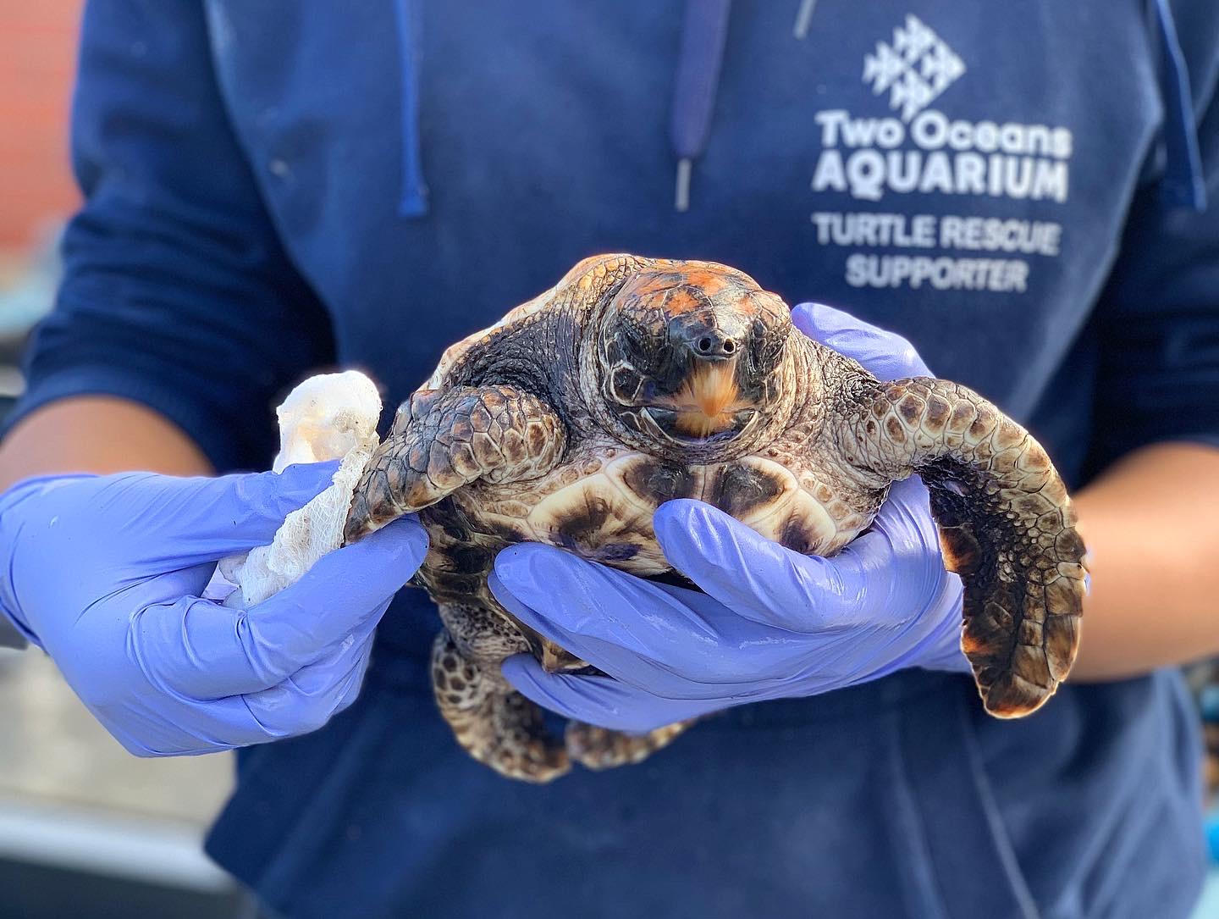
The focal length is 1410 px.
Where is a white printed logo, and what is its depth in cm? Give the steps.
Location: (934, 176)
Opposite edges: (836, 107), (1034, 268)
Apparent size = sqrt((1034 - 836)^2 + (268 - 107)^2) = 255 px
Real size ≈ 9.4 cm
Depth = focal length * real size / apparent size = 1410 * 9.4 / 255 = 52.0 cm
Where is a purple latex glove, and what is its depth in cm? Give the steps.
Location: (744, 600)
Opposite edges: (510, 678), (934, 531)
Apparent size = sqrt((934 - 510)^2 + (678 - 531)^2) = 449 px
Real size ≈ 14.4 cm
Depth = focal length * real size / apparent size = 1410 * 14.4 / 449 = 45.2 cm
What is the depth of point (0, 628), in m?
0.512
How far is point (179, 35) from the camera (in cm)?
59.4
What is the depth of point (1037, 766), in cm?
58.7
